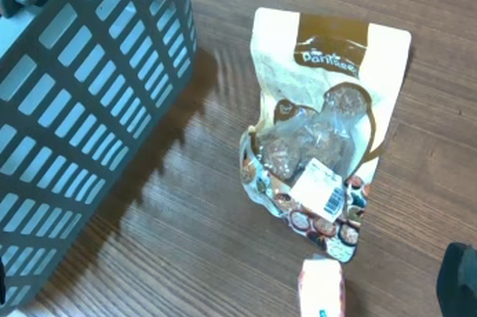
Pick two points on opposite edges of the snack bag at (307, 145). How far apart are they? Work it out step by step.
Physical size ≈ 20.3 cm
Edge pixels: (290, 226), (335, 18)
Size in the image = √((335 - 290)² + (226 - 18)²) = 213 px
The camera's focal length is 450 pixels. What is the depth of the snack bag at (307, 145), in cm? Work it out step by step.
Distance from the camera = focal length · physical size / size in the image = 450 · 20.3 / 213 = 42.9 cm
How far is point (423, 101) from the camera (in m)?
0.434
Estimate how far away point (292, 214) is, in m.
0.392
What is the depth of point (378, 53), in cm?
43.6
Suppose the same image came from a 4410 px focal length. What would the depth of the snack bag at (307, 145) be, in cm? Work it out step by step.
Distance from the camera = focal length · physical size / size in the image = 4410 · 20.3 / 213 = 420.3 cm
